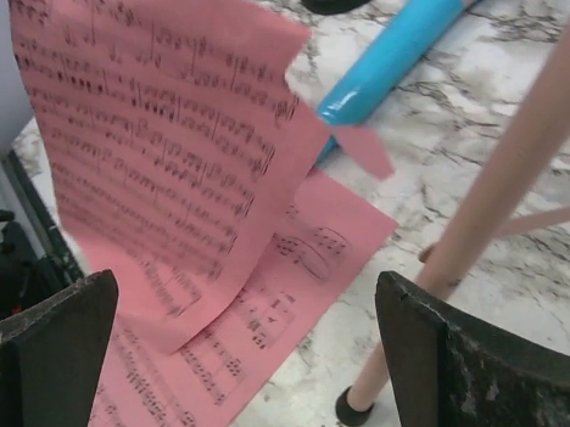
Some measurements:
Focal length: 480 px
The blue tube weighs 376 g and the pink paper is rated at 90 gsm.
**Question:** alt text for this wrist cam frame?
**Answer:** Pink sheets with printed music notation lie over a marbled surface, with dark gripper fingers in the foreground.

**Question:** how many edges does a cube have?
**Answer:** 12 edges

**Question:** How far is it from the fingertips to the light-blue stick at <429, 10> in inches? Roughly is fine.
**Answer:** 11

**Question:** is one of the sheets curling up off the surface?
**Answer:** Yes, one sheet is bent up toward the camera.

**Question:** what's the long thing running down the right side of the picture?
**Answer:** It's a slanted pinkish-beige pole or leg with a dark tip at the bottom.

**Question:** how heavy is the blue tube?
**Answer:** The blue tube weighs 376 g.

